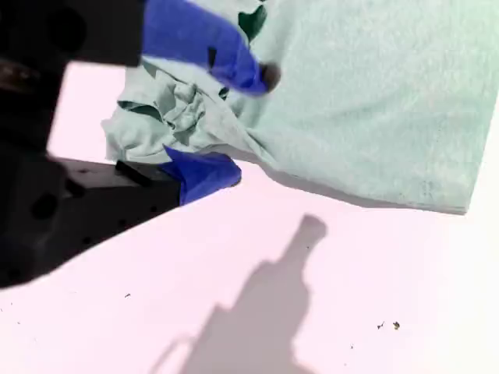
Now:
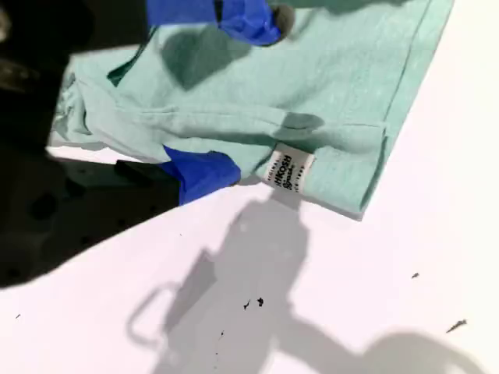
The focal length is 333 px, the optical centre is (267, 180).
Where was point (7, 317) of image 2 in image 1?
[113, 294]
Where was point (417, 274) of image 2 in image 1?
out of view
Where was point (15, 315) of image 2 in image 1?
[123, 293]
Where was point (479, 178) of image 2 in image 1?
out of view
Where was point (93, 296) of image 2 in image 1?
[209, 288]
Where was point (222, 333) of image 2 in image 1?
[353, 348]
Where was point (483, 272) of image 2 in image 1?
out of view
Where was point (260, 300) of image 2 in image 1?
[398, 323]
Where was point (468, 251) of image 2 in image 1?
out of view
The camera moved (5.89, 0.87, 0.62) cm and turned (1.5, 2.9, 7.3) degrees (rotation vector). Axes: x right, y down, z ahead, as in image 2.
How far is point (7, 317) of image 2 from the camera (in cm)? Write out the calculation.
In image 1: (113, 294)
Lens distortion: too large to triangulate
Depth by eye ≈ 21.3 cm
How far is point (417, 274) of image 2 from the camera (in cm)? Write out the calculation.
In image 1: out of view, so can't triangulate
Depth by eye ≈ 11.6 cm
